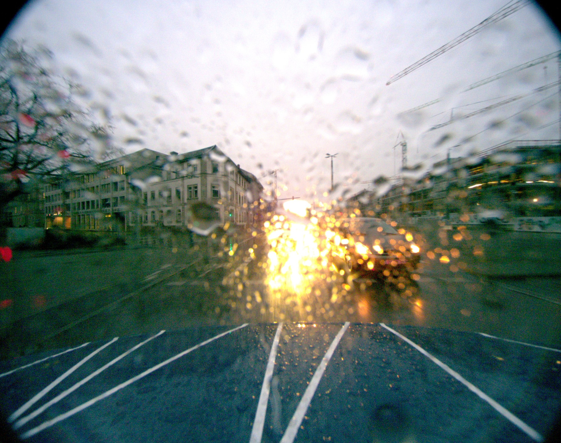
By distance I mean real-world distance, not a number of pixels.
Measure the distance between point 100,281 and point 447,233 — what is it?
34447mm

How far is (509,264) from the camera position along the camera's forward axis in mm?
5915

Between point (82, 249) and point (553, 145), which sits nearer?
point (82, 249)

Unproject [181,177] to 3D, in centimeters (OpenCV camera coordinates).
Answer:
(-1731, -786, 3392)

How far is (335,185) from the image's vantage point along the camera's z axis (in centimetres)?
3200

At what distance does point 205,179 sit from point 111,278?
27172mm

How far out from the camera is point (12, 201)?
19.1 meters

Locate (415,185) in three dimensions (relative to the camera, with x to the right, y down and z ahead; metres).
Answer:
(48.73, -14.02, 71.95)

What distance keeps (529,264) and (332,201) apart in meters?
26.5

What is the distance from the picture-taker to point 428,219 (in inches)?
2109

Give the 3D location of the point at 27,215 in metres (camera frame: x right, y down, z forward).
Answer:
(-99.94, -3.28, 77.53)

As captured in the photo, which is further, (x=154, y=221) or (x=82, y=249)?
(x=154, y=221)

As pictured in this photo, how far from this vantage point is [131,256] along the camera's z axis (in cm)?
999

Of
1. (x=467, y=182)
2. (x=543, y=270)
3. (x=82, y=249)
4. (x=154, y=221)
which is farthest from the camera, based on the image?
(x=467, y=182)

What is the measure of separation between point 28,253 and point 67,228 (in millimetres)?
3589

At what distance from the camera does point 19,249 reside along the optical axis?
39.7 ft

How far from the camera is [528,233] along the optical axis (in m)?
28.2

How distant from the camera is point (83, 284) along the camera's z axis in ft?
18.7

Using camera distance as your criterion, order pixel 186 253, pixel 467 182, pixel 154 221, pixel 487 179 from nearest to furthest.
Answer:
pixel 186 253
pixel 154 221
pixel 487 179
pixel 467 182

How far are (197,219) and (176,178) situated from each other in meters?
8.84

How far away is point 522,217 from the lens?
94.9ft

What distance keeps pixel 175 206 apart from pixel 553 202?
240 ft

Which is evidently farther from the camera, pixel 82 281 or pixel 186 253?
pixel 186 253
